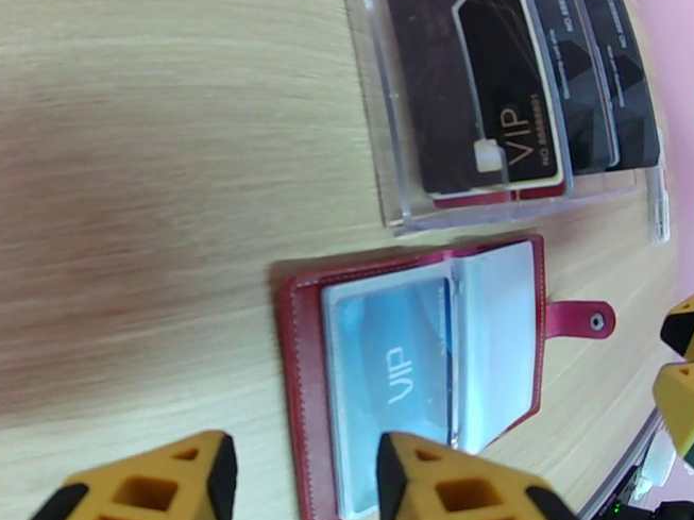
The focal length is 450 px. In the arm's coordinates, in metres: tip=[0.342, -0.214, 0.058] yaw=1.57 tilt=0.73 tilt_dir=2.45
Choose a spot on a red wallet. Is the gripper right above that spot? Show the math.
Red wallet: pixel (301, 298)
Where the gripper would land: (227, 389)
Gap right in the picture ≈ 0.023 m
Gap up in the picture ≈ 0.030 m
Picture right, in the arm's axes = (cos(yaw), sin(yaw)) = (cos(1.57), sin(1.57)) = (0.001, 1.000)
Picture up, in the arm's axes = (-sin(yaw), cos(yaw)) = (-1.000, 0.001)
Move = gap right * picture right + gap up * picture up = 0.023 * (0.001, 1.000) + 0.030 * (-1.000, 0.001) = (-0.030, 0.023) m
Target = tip + move = (0.342, -0.214) + (-0.030, 0.023) = (0.312, -0.191) m
Distance to move = sqrt((-0.030)^2 + 0.023^2) = 0.038 m
Lined up (within 0.02 m)? 0.038 >= 0.02, so no
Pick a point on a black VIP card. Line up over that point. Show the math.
Black VIP card: pixel (605, 4)
Where the gripper would land: (227, 389)
Gap right in the picture ≈ 0.142 m
Gap up in the picture ≈ 0.156 m
Picture right, in the arm's axes = (cos(yaw), sin(yaw)) = (cos(1.57), sin(1.57)) = (0.001, 1.000)
Picture up, in the arm's axes = (-sin(yaw), cos(yaw)) = (-1.000, 0.001)
Move = gap right * picture right + gap up * picture up = 0.142 * (0.001, 1.000) + 0.156 * (-1.000, 0.001) = (-0.156, 0.142) m
Target = tip + move = (0.342, -0.214) + (-0.156, 0.142) = (0.186, -0.072) m
Distance to move = sqrt((-0.156)^2 + 0.142^2) = 0.211 m
Lined up to begin with (within 0.02 m)? 0.211 >= 0.02, so no
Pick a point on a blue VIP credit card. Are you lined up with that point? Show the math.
Blue VIP credit card: pixel (389, 346)
Where the gripper would land: (227, 389)
Gap right in the picture ≈ 0.056 m
Gap up in the picture ≈ 0.012 m
Picture right, in the arm's axes = (cos(yaw), sin(yaw)) = (cos(1.57), sin(1.57)) = (0.001, 1.000)
Picture up, in the arm's axes = (-sin(yaw), cos(yaw)) = (-1.000, 0.001)
Move = gap right * picture right + gap up * picture up = 0.056 * (0.001, 1.000) + 0.012 * (-1.000, 0.001) = (-0.012, 0.056) m
Target = tip + move = (0.342, -0.214) + (-0.012, 0.056) = (0.330, -0.158) m
Distance to move = sqrt((-0.012)^2 + 0.056^2) = 0.057 m
Lined up (within 0.02 m)? 0.057 >= 0.02, so no
